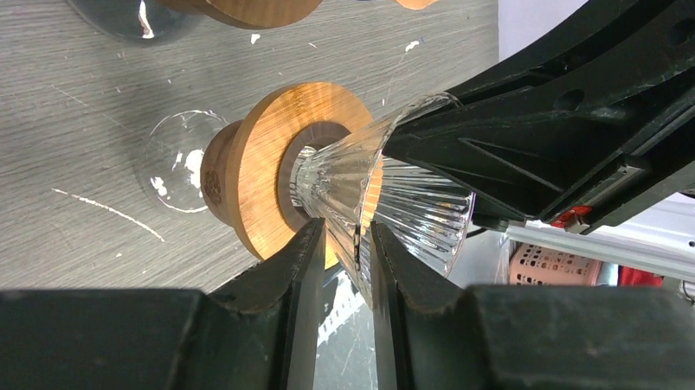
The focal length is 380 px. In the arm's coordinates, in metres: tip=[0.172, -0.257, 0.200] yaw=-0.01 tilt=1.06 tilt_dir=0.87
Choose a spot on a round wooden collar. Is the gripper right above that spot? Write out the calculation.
Round wooden collar: pixel (254, 5)
Spot straight below the gripper: (344, 229)
Gap right in the image ≈ -0.013 m
Gap up in the image ≈ 0.090 m
Image right, in the arm's axes = (cos(yaw), sin(yaw)) = (cos(-0.01), sin(-0.01)) = (1.000, -0.010)
Image up, in the arm's axes = (-sin(yaw), cos(yaw)) = (0.010, 1.000)
Move = gap right × image right + gap up × image up = -0.013 × (1.000, -0.010) + 0.090 × (0.010, 1.000) = (-0.012, 0.090) m
Target = tip + move = (0.172, -0.257) + (-0.012, 0.090) = (0.160, -0.167) m
Distance to move = √((-0.012)² + 0.090²) = 0.091 m
Lined up (within 0.02 m)? 0.091 ≥ 0.02, so no
